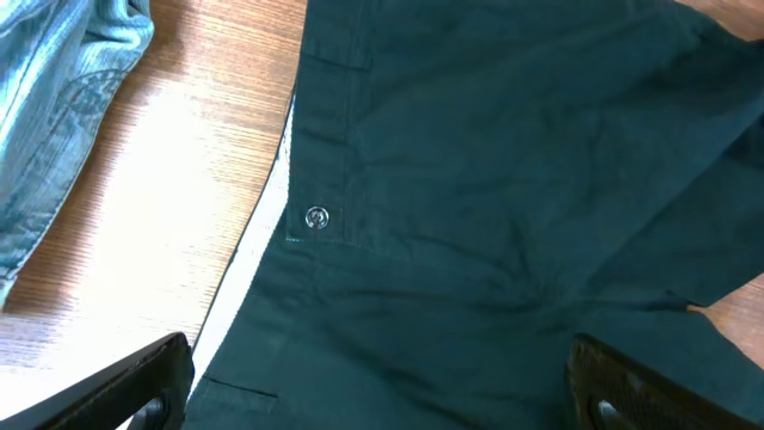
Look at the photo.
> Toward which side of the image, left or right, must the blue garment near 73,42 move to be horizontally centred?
right
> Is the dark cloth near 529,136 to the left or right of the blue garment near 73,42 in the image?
right
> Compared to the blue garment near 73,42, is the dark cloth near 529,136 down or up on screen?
down
